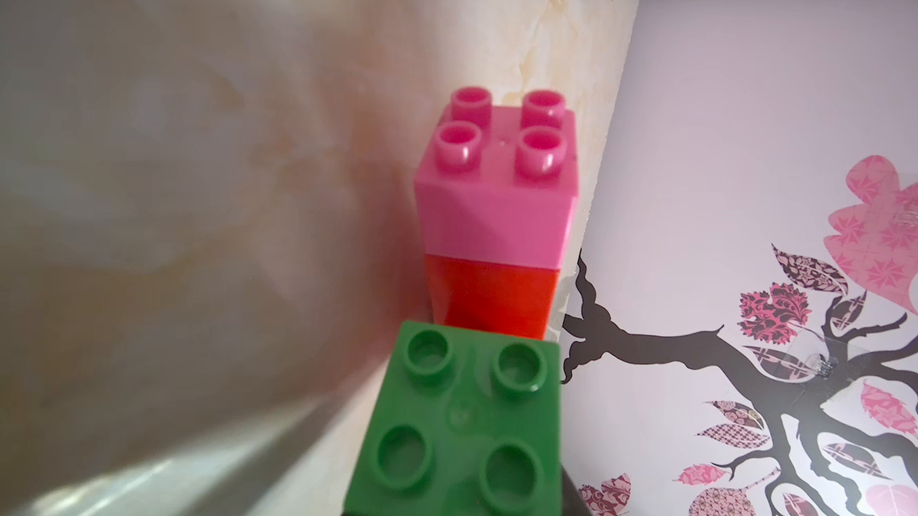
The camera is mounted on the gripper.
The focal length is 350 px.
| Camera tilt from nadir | 66° |
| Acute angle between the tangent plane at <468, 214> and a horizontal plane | 70° |
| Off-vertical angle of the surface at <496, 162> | 8° |
